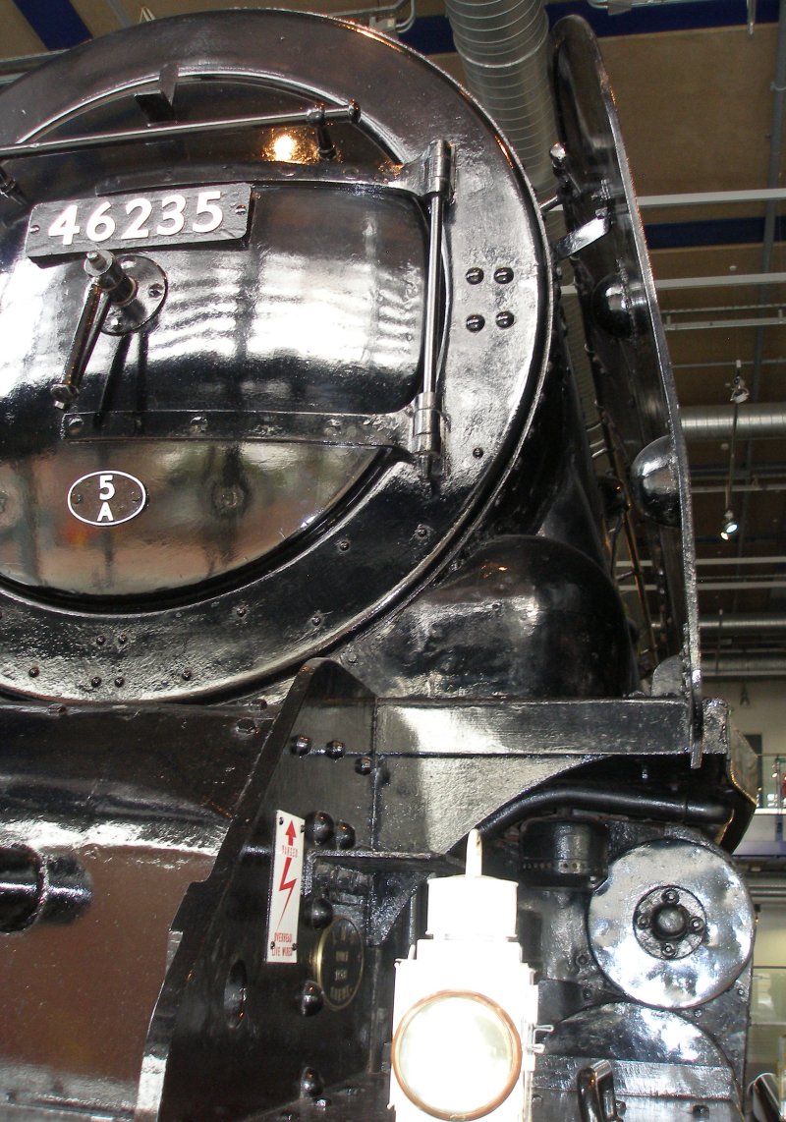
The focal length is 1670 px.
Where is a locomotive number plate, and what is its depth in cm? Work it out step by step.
Position in the image: (140, 219)
Edges: (28, 232), (251, 207)
Apparent size = √((251 - 28)² + (232 - 207)²) = 224 px
True size ≈ 51.4 cm
Distance = focal length · true size / apparent size = 1670 · 51.4 / 224 = 383.2 cm
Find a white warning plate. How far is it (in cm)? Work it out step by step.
Position in the image: (285, 889)
Edges: (280, 962), (290, 813)
Apparent size = √((290 - 280)² + (962 - 813)²) = 149 px
True size ≈ 26.0 cm
Distance = focal length · true size / apparent size = 1670 · 26.0 / 149 = 291.4 cm
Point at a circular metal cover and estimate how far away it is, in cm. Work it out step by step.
Position in the image: (693, 965)
Edges: (657, 842), (684, 1008)
Apparent size = √((684 - 657)² + (1008 - 842)²) = 168 px
True size ≈ 34.7 cm
Distance = focal length · true size / apparent size = 1670 · 34.7 / 168 = 344.9 cm
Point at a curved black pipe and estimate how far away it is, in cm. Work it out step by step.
Position in the image: (605, 807)
Edges: (484, 818), (727, 807)
Apparent size = √((727 - 484)² + (818 - 807)²) = 243 px
True size ≈ 50.9 cm
Distance = focal length · true size / apparent size = 1670 · 50.9 / 243 = 349.8 cm
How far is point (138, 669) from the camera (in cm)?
359.2
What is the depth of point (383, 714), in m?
3.380
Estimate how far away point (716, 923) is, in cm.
341.5
